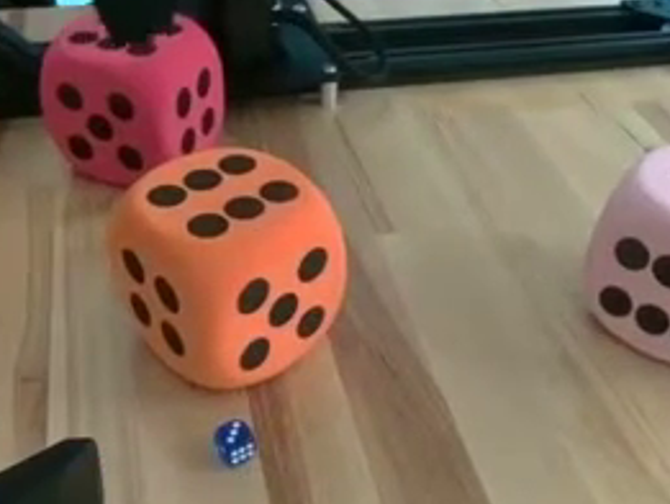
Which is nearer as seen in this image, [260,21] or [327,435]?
[327,435]

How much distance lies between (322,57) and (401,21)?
0.339 ft

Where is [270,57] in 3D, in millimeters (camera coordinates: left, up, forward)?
(45, 135, 594)

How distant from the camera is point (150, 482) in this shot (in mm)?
336

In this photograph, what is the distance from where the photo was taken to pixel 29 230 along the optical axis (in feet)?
1.55

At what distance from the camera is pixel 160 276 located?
345mm

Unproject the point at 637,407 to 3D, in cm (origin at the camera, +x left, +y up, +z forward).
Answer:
(-14.0, -7.2, 37.5)

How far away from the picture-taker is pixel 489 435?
1.180 ft

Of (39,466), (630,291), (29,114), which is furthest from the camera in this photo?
(29,114)

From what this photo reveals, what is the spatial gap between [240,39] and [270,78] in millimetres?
33

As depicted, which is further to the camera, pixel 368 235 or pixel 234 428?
pixel 368 235

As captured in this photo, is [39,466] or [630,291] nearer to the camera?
[39,466]

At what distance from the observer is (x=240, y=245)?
335 millimetres

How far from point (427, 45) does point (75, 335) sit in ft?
1.26

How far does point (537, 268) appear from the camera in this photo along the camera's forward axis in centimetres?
45.5

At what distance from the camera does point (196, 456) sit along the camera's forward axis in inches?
13.68

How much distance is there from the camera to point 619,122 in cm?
58.7

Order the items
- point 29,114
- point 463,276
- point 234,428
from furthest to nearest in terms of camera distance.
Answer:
point 29,114 > point 463,276 > point 234,428

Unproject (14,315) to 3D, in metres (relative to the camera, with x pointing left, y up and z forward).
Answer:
(0.161, -0.032, 0.416)

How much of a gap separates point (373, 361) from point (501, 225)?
0.452 ft

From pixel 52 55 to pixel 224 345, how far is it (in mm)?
223

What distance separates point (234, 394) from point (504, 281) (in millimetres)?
161

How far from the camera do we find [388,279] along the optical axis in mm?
444
